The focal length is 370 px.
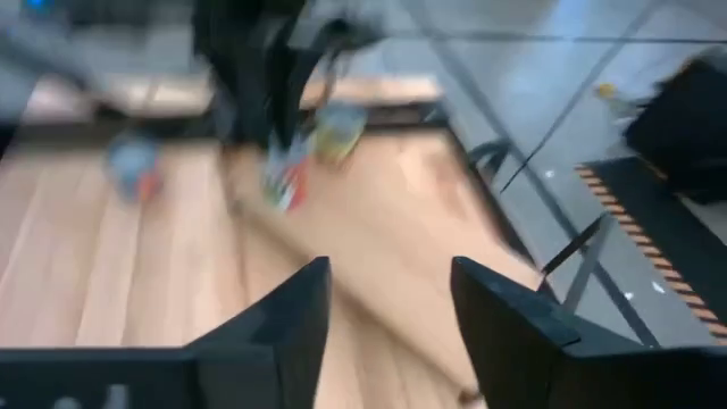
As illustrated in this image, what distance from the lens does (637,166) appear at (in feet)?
7.233

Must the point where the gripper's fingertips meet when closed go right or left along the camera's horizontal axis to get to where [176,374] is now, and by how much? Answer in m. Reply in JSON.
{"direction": "left", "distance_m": 0.029}

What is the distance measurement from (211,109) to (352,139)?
30.2cm

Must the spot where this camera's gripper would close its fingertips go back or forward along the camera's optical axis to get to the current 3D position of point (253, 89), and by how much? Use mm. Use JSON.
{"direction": "forward", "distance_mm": 144}

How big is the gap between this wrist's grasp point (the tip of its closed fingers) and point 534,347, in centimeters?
4.9

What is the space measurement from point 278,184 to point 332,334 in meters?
0.196

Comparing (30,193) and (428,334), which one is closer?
(428,334)

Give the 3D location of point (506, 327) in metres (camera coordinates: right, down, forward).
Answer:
(0.030, 0.024, 0.075)

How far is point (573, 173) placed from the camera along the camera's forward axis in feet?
6.935

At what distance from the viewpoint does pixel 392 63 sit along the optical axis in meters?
2.626

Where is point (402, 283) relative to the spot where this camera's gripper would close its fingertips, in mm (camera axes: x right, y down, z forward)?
(42, 76, 349)

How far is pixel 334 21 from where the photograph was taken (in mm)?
269

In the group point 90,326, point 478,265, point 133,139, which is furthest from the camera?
point 133,139

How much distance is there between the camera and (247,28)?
24.2 centimetres

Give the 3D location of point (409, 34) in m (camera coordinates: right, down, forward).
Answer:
(0.391, -1.376, 2.941)

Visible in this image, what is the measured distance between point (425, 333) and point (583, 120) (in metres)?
2.646

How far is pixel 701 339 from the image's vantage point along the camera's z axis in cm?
150.4

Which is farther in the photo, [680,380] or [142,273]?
[142,273]

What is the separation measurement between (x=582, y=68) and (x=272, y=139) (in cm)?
346.2

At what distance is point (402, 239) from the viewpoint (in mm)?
500

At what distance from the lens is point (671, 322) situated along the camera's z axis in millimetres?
1538

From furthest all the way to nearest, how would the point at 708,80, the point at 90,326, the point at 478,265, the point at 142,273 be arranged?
the point at 708,80 → the point at 142,273 → the point at 90,326 → the point at 478,265

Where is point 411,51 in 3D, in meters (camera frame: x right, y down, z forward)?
(0.385, -1.168, 2.772)

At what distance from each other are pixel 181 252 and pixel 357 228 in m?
0.237

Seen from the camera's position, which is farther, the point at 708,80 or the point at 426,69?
the point at 426,69

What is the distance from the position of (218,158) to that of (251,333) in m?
0.593

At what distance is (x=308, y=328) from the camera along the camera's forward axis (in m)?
0.076
